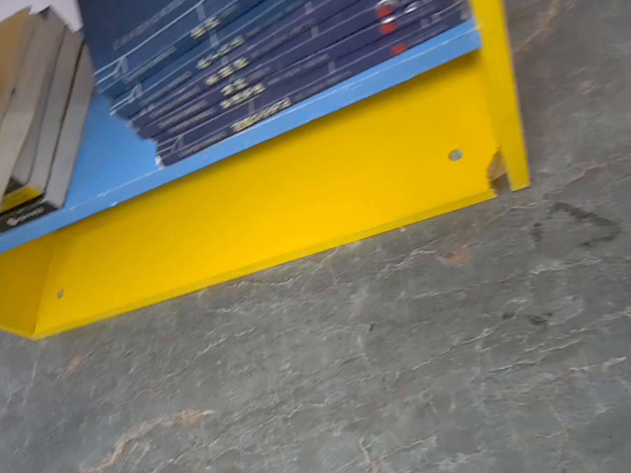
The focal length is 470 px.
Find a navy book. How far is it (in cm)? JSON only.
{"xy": [301, 88], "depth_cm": 24.6}
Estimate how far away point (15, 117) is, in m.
0.299
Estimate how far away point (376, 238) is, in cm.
36.8
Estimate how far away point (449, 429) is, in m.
0.291
